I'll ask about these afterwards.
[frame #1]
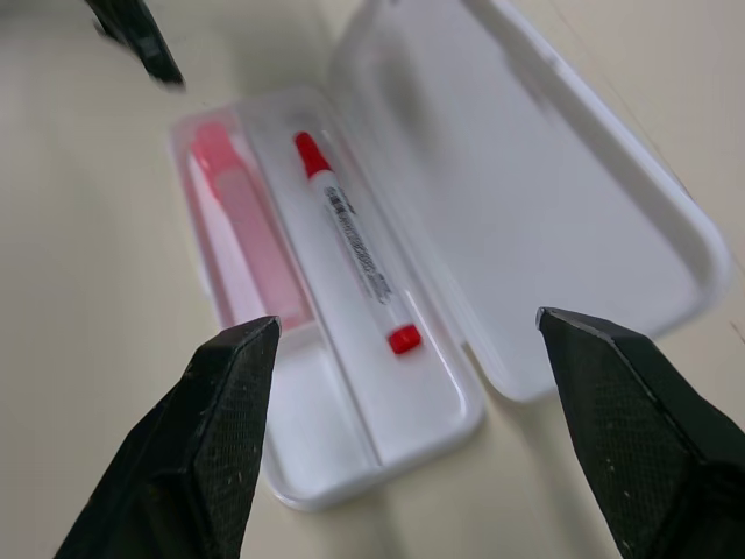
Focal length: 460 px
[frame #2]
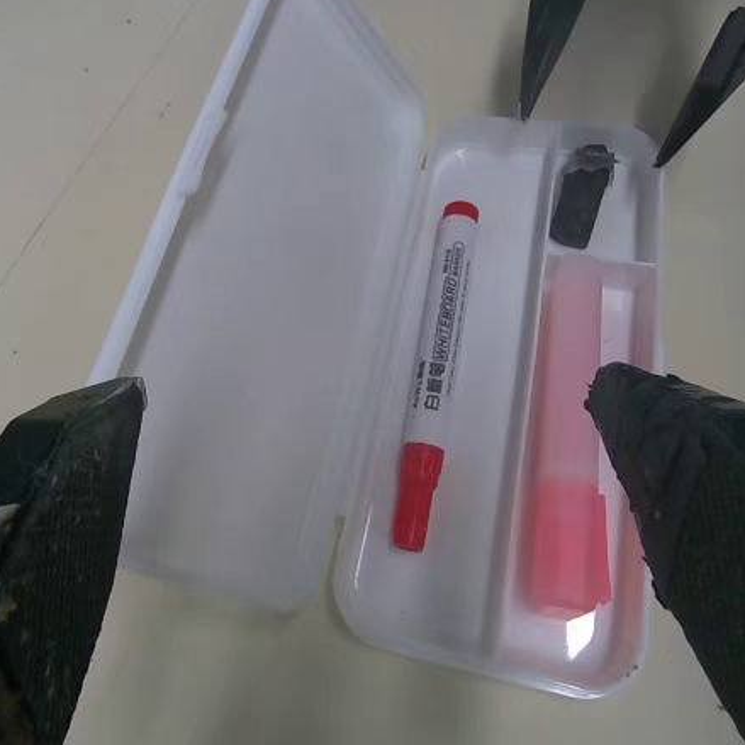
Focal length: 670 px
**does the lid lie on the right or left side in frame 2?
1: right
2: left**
2

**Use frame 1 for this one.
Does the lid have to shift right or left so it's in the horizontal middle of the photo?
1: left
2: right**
1

